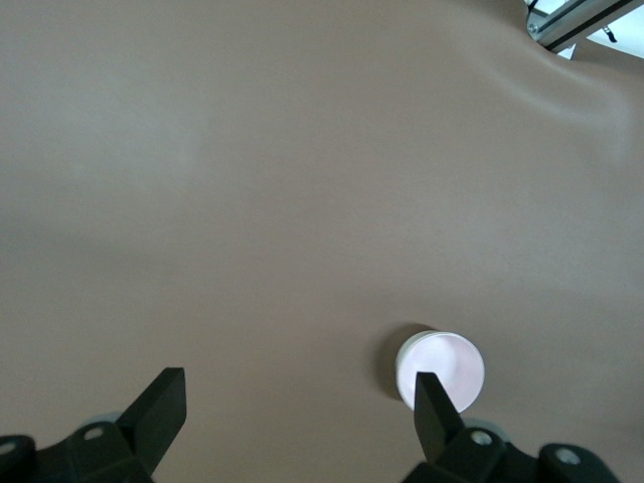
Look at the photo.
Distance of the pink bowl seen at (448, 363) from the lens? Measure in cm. around 54.2cm
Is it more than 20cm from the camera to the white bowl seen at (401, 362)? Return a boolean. true
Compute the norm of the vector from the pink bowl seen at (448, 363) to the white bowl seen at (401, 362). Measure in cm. around 7.2cm
